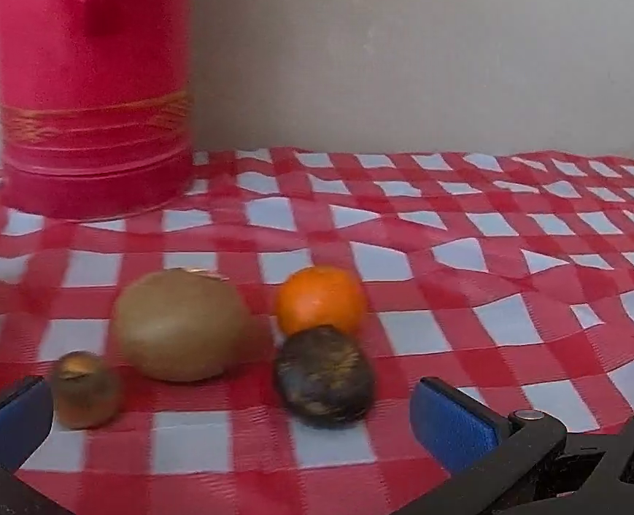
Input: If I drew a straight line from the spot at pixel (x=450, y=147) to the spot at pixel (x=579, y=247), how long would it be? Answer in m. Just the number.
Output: 0.207
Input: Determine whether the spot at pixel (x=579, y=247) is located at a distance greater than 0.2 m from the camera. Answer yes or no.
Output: yes
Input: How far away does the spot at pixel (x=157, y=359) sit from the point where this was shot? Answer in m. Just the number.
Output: 0.208
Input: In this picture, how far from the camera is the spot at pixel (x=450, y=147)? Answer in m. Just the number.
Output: 0.539
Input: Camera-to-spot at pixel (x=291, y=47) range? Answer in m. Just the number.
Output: 0.462
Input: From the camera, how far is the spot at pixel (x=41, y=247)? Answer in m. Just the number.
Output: 0.300
